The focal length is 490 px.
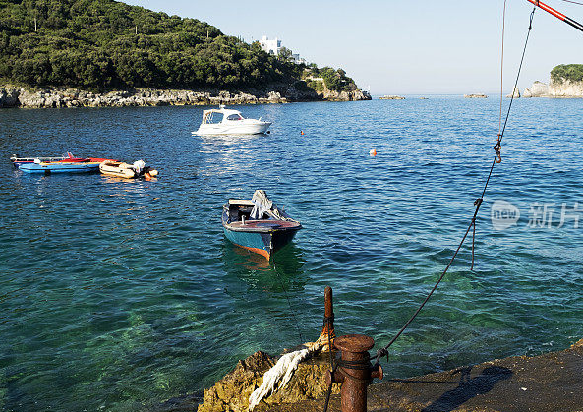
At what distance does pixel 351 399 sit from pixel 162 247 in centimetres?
1344

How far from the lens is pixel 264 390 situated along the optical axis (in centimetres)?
621

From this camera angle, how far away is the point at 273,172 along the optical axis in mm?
33585

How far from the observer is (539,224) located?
19175mm

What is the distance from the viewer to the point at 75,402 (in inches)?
343

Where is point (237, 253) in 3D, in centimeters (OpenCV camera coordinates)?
(-178, 157, 1633)

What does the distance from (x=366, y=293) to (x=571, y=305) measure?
5104mm

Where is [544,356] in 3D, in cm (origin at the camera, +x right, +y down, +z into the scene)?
(374, 223, 704)

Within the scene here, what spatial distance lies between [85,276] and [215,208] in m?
8.93

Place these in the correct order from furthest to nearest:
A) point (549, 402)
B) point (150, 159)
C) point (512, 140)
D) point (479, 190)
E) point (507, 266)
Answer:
1. point (512, 140)
2. point (150, 159)
3. point (479, 190)
4. point (507, 266)
5. point (549, 402)

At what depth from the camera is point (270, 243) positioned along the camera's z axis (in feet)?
50.5

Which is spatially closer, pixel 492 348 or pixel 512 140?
pixel 492 348

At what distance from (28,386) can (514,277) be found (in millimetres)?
12105

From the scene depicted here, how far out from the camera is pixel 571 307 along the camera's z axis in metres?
11.7

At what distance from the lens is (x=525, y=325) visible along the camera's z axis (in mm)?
10910

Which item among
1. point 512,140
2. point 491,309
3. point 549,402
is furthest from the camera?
point 512,140

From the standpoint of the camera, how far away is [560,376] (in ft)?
20.7

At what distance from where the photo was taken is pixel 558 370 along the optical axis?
647 centimetres

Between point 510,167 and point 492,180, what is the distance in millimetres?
4650

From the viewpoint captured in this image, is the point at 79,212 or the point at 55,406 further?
the point at 79,212

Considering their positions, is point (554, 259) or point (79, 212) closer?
point (554, 259)

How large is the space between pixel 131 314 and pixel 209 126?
42.6m

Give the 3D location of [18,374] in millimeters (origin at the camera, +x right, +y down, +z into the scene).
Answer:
(-5255, 3243, 9653)
